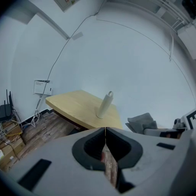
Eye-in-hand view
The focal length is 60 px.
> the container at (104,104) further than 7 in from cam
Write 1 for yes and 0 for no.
1
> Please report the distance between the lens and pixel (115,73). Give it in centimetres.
77 cm
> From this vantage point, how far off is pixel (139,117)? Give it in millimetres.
154 mm
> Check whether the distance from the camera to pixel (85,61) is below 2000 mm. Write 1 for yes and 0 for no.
1
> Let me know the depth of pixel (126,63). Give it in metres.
0.71 m
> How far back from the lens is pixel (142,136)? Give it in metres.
0.06 m
